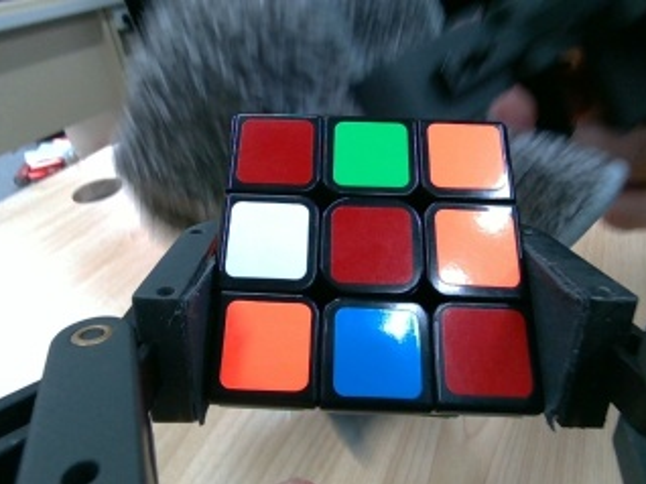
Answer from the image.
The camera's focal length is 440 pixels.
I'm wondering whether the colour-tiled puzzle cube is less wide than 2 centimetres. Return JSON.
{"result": false}

